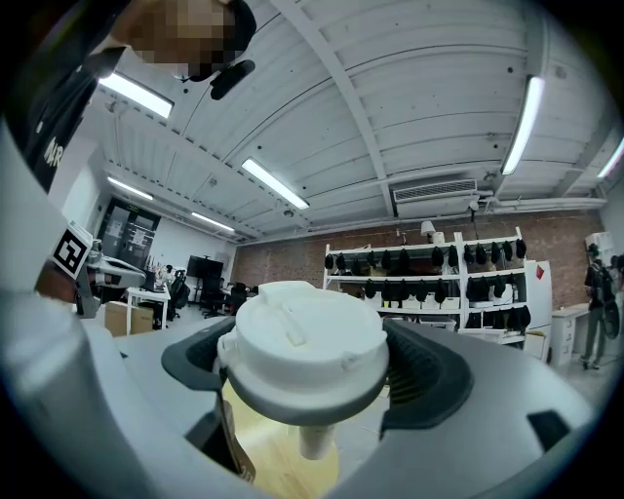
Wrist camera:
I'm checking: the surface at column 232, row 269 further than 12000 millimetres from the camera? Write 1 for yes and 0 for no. 0
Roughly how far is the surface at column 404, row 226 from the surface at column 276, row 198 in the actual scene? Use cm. 256.1 centimetres
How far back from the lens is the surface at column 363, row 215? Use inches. 125.6 inches
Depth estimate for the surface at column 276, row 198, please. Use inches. 113.7 inches
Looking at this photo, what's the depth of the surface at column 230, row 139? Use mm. 1582 millimetres
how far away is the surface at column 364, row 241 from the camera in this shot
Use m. 2.896 metres
